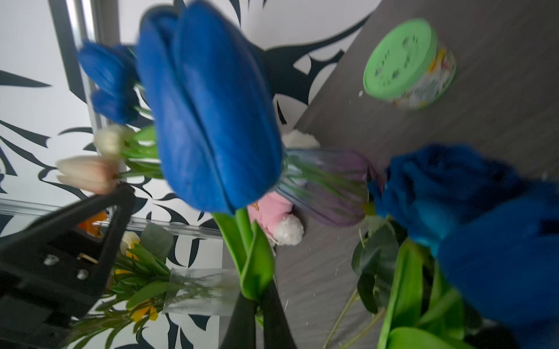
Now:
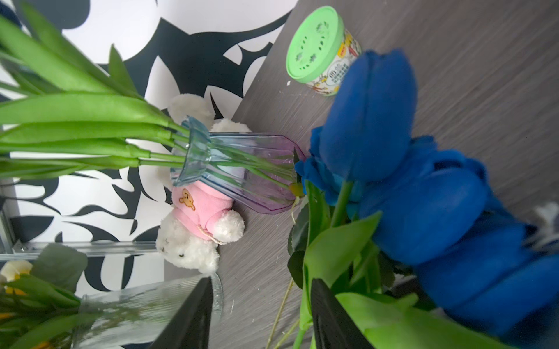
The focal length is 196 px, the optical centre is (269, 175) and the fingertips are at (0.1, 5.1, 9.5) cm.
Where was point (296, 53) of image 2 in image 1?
[376, 68]
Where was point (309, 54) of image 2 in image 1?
[391, 69]
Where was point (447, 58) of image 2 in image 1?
out of view
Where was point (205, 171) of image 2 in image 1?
[281, 183]
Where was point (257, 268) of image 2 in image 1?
[314, 274]
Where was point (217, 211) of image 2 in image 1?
[278, 214]
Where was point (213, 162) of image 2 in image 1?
[288, 176]
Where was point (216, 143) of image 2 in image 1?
[293, 159]
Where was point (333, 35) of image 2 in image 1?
[423, 52]
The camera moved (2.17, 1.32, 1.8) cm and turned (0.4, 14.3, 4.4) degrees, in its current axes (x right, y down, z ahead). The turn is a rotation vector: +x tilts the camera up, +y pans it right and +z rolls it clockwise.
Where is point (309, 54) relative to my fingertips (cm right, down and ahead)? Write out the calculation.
In image 1: (391, 69)
Lens distortion: small
With the camera's turn undone = (391, 69) rotated by (-0.4, -14.3, -4.4) degrees = (324, 75)
Disparity in y = 75 - 54 = 21 px
Pixels from centre = 75 - 175 = -100 px
Depth = (focal length × move down - pixels from centre × move ahead) / disparity = (196 × 1.32 - (-100) × 1.8) / 21 = (258.72 - (-180)) / 21 = 438.72 / 21 = 20.9 cm
Right of the camera ≈ 4.3 cm
Down from the camera ≈ -12.2 cm
From the fingertips = (right, down, depth) - fingertips = (4.3, -12.2, 20.9) - (0.1, 5.1, 9.5) = (4.2, -17.3, 11.4) cm
Would closing now pinch that exact spot? no
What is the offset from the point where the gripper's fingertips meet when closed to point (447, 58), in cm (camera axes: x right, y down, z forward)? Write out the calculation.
In image 1: out of view, so can't triangulate
Depth by eye ≈ 15.4 cm
Right of the camera ≈ 14.1 cm
Down from the camera ≈ -8.6 cm
From the fingertips = (right, down, depth) - fingertips = (14.1, -8.6, 15.4) - (0.1, 5.1, 9.5) = (14.0, -13.7, 5.9) cm
Would closing now pinch that exact spot? no
